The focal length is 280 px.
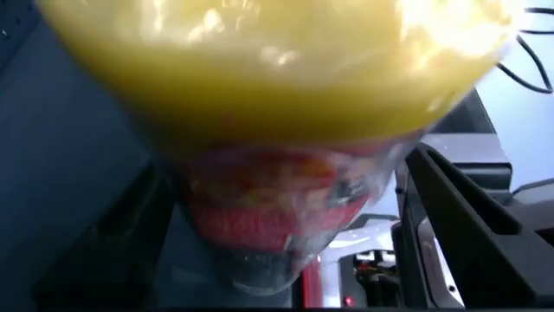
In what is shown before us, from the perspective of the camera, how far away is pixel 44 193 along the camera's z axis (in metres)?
0.229

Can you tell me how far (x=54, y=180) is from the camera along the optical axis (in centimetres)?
23.6

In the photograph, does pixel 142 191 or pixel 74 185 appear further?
pixel 74 185

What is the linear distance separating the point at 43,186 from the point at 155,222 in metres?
0.205

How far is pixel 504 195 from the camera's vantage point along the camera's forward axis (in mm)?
376

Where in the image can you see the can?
(286, 129)

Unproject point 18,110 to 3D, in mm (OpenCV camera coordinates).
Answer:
(-247, -50, 270)

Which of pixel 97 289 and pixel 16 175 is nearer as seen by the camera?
pixel 97 289

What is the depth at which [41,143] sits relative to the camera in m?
0.253

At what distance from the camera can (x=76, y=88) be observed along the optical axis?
28.9cm

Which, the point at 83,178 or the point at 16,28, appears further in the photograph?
the point at 16,28

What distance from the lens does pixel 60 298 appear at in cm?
6.4

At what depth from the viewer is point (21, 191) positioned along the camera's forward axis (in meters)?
0.228

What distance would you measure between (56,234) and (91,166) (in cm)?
6.0

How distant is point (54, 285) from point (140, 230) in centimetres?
2.3

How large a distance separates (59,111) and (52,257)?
14.4 cm

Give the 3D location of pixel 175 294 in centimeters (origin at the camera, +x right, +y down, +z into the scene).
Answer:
(-7.1, 9.3, 19.9)

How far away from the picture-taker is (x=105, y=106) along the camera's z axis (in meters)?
0.280
